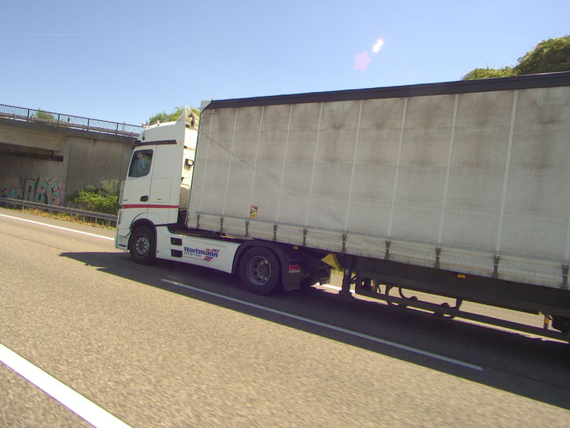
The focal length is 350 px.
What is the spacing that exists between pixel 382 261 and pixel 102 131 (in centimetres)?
2978

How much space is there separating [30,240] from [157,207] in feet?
17.5

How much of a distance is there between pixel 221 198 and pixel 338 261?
114 inches

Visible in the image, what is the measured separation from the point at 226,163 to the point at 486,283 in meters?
5.52

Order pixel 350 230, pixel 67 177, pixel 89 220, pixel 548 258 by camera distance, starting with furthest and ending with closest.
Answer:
1. pixel 67 177
2. pixel 89 220
3. pixel 350 230
4. pixel 548 258

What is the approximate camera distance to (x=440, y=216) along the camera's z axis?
574 centimetres

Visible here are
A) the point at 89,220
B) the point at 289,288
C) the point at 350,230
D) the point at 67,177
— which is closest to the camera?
the point at 350,230

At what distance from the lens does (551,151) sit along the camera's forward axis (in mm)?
5143

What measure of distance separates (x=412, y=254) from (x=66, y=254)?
28.4 feet

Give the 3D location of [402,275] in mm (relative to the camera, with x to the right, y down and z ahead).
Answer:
(2128, 1069, 6439)

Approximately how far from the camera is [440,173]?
579 cm

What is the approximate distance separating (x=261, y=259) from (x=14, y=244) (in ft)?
24.6

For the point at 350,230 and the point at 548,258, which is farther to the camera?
the point at 350,230

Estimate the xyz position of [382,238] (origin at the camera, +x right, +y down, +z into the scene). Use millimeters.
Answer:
(1677, 409, 6110)

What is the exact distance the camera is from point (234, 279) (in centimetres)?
870

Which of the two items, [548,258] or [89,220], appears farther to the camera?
[89,220]

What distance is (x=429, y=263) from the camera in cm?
571

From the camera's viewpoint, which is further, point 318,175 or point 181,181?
point 181,181

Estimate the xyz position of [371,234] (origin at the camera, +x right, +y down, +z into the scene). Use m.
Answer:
(1.51, 0.35, 6.20)

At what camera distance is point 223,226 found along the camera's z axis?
25.6ft

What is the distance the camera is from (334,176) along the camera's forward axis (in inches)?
262

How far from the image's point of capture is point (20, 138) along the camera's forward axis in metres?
28.5

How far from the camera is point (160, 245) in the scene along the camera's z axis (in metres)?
8.78
